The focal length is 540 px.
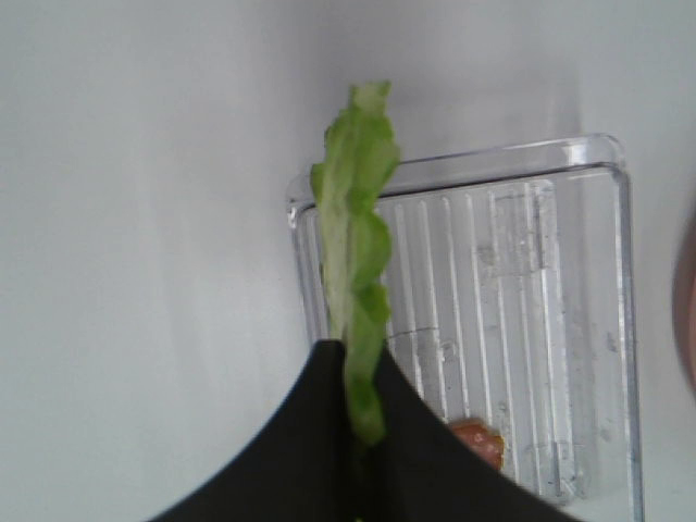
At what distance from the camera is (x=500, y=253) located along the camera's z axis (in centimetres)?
26.2

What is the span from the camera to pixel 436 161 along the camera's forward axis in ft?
0.831

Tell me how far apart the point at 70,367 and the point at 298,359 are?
10.6 centimetres

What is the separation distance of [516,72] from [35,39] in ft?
0.697

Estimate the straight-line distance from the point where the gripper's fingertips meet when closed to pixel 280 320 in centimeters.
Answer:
14.1

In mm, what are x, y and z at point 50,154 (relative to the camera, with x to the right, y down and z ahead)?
(-131, -36, 239)

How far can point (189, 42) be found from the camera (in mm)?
237

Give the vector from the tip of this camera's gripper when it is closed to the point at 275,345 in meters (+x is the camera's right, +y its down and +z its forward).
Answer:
(-0.034, 0.021, 0.139)

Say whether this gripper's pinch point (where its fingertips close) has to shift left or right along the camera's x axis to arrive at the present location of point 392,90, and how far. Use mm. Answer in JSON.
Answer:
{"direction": "right", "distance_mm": 21}

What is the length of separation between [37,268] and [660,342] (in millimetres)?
303

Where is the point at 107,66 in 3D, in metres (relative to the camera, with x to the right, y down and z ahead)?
(-0.104, -0.074, 0.236)

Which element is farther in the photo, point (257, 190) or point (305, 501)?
point (257, 190)

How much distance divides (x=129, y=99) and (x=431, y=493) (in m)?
0.223

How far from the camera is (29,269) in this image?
0.806 ft

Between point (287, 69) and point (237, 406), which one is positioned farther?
point (237, 406)

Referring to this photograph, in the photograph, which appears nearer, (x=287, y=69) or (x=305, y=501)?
(x=305, y=501)

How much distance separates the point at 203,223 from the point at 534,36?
175 mm

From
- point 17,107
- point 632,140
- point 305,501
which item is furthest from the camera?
point 632,140

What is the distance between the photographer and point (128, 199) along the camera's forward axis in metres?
0.245

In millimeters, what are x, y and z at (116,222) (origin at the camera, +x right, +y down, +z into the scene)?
(-104, -7, 246)

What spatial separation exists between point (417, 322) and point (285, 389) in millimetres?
72

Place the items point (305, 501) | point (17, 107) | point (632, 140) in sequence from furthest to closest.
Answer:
point (632, 140)
point (17, 107)
point (305, 501)

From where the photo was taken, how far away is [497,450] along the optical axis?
269 mm

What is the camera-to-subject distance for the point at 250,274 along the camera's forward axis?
254 mm

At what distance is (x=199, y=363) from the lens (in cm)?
25.8

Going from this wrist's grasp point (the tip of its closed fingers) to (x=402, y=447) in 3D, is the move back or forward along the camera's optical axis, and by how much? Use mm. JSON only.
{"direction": "back", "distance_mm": 45}

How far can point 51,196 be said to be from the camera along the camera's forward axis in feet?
0.794
